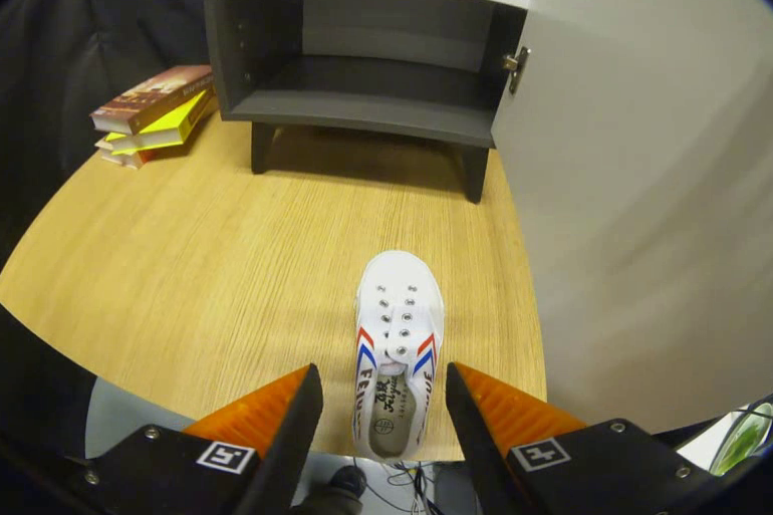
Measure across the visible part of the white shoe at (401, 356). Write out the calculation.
Real size ≈ 6.7 cm
Opposite edges: (356, 355), (438, 357)
Size in pixels = √((438 − 356)² + (357 − 355)²) = 82 px
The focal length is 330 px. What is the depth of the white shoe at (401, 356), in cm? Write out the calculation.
Distance = focal length × real size / size in pixels = 330 × 6.7 / 82 = 27.0 cm
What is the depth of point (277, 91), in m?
0.393
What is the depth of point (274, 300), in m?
0.328
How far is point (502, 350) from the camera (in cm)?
30.9
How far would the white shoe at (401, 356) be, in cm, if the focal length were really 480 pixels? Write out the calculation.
Distance = focal length × real size / size in pixels = 480 × 6.7 / 82 = 39.2 cm
